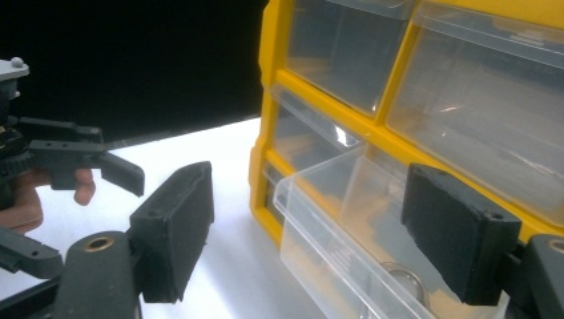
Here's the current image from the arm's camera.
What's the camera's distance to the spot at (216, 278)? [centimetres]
approx. 32.5 centimetres
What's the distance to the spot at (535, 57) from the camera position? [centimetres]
approx. 12.8 centimetres
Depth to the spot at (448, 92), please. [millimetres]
approx. 168 millimetres
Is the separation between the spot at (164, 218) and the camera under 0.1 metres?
yes
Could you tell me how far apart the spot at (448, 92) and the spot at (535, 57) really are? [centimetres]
approx. 4.3 centimetres
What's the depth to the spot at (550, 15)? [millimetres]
approx. 121 millimetres
